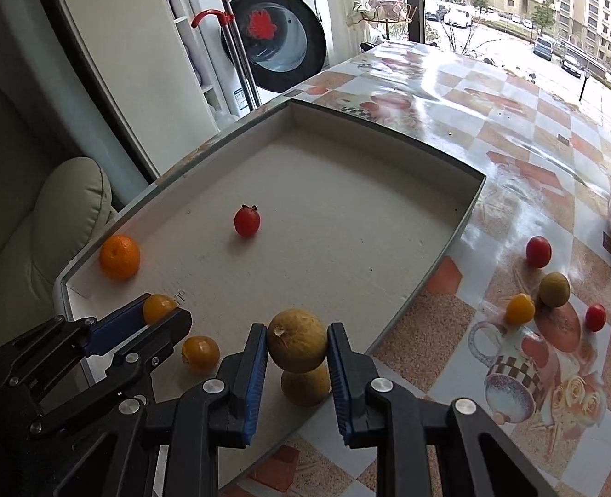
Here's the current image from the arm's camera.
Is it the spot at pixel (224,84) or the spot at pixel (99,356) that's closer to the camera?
spot at pixel (99,356)
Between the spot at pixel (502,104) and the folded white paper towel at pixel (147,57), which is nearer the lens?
Not visible.
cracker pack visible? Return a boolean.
False
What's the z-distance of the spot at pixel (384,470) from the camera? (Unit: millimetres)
47
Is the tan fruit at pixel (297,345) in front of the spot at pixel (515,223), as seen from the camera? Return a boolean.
True
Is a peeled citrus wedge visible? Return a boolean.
False
